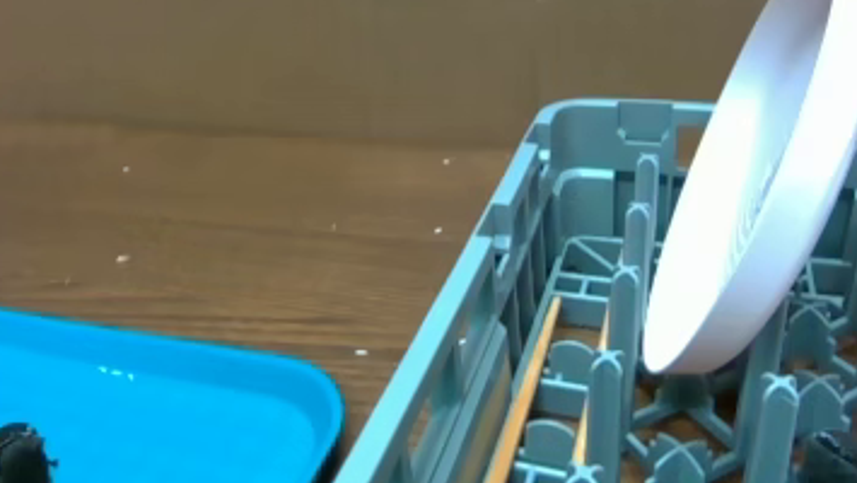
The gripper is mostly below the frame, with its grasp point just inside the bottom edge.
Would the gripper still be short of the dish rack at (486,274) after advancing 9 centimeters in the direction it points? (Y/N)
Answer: Y
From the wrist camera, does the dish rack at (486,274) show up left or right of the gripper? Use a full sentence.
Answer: To reach the dish rack at (486,274), the hand has to go right.
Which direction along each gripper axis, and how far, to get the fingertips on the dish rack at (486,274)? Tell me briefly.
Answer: You'd move 2.4 centimeters right, 8.6 centimeters down and 18.9 centimeters forward.
